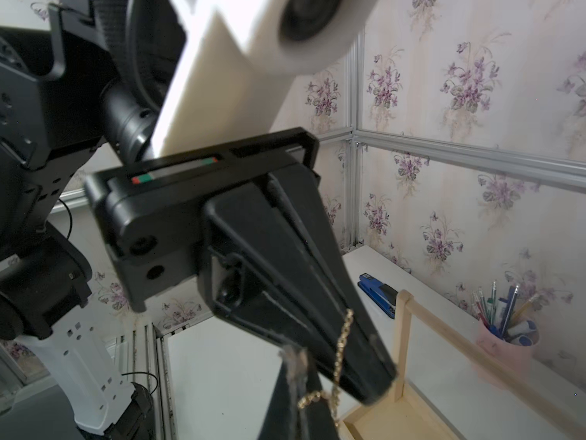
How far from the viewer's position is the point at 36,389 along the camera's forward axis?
0.60 meters

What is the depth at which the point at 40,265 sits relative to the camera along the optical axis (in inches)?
11.68

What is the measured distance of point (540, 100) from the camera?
466 mm

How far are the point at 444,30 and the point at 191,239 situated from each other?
0.71 m

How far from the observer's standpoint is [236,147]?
0.11 meters

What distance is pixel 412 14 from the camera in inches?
23.88

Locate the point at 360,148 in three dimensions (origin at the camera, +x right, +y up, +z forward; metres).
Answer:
(0.226, 0.222, 0.865)

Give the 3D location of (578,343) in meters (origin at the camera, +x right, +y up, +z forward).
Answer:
(0.560, -0.225, 0.511)

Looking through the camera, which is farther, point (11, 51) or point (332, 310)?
point (11, 51)

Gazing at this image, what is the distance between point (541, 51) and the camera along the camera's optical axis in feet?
1.47

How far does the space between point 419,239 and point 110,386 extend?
0.77 metres

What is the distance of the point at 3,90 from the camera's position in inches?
5.84

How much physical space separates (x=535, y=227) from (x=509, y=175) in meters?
0.11

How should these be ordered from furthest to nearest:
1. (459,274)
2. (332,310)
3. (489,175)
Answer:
1. (459,274)
2. (489,175)
3. (332,310)

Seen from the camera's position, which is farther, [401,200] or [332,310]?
[401,200]

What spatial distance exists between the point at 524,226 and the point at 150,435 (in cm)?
82.4

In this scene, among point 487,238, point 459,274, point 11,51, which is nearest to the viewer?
point 11,51

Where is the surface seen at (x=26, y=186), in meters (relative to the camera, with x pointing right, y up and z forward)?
(-0.202, 0.023, 0.198)

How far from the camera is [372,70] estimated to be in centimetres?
74.2

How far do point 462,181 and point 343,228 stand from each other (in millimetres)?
453

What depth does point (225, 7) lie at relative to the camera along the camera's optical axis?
0.196 feet

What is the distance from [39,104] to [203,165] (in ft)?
0.39

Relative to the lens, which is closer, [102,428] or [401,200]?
[102,428]
